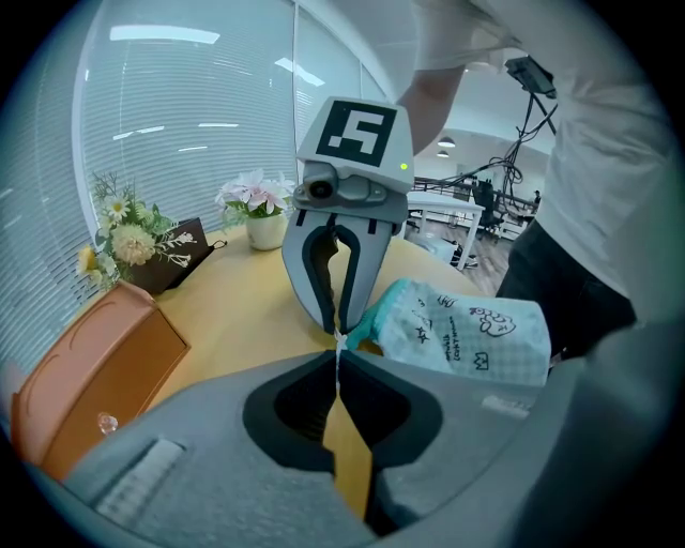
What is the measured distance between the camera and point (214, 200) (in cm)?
59.3

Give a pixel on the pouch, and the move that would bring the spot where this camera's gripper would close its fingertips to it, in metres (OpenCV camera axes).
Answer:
(462, 333), offset (0.105, 0.004, 0.014)

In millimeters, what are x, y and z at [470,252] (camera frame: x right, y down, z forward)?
(1992, -310, 2093)

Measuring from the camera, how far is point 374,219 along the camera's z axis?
137 mm

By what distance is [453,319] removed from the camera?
0.444 ft

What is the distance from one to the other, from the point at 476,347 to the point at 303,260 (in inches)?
6.84

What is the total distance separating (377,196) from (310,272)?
85mm

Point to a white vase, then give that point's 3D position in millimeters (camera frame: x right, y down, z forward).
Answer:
(267, 230), at (-170, -96, 347)

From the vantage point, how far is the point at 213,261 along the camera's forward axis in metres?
0.33

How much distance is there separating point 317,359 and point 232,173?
2.970 ft

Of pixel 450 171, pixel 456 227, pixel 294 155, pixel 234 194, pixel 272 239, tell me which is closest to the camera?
pixel 234 194

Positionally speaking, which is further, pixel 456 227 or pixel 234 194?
pixel 456 227

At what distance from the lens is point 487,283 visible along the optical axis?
4.693 ft

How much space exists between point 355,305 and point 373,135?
0.13 meters

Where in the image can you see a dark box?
(177, 255)

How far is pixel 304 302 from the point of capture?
0.447ft

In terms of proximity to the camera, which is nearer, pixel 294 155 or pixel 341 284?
pixel 341 284

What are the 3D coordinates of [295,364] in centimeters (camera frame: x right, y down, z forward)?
(-2.7, 5.5, 8.7)

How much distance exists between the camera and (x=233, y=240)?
1.490ft

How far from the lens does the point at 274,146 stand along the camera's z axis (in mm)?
762
